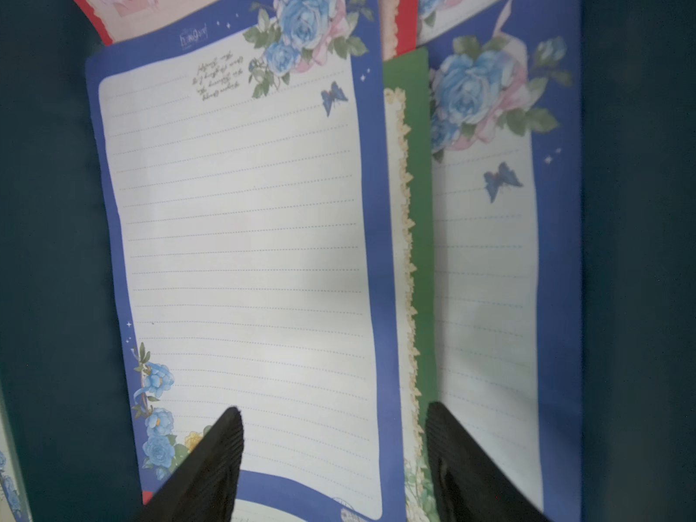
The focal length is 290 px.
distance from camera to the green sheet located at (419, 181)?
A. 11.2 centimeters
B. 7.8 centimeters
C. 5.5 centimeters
A. 11.2 centimeters

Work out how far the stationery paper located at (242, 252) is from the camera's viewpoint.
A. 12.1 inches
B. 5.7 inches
B. 5.7 inches

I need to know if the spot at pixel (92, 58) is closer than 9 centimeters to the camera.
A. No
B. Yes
A. No

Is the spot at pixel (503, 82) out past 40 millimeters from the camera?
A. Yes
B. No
A. Yes

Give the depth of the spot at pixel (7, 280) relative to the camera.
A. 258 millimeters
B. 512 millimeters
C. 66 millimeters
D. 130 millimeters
D. 130 millimeters

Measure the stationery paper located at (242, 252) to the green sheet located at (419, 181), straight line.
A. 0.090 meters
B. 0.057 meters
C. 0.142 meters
A. 0.090 meters

